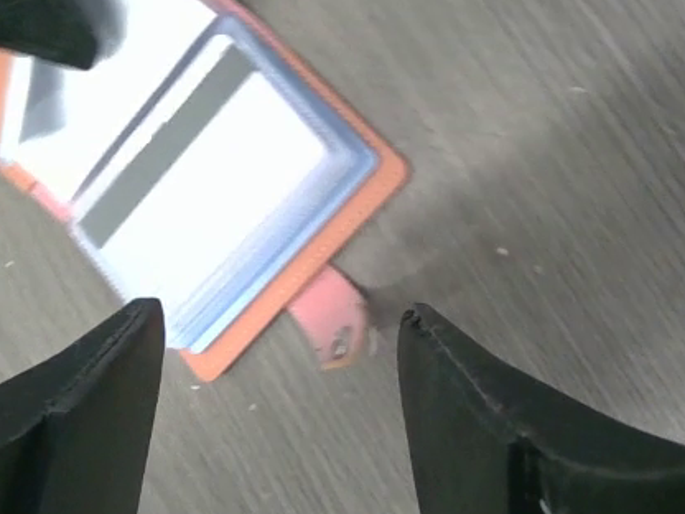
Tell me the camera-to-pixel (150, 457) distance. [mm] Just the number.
267
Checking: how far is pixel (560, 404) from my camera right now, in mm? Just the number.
93
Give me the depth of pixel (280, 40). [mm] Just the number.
230
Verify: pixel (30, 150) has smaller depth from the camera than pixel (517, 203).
No.
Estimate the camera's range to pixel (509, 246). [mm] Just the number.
218
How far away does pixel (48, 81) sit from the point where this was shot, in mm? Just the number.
239
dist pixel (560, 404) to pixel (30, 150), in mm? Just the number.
218
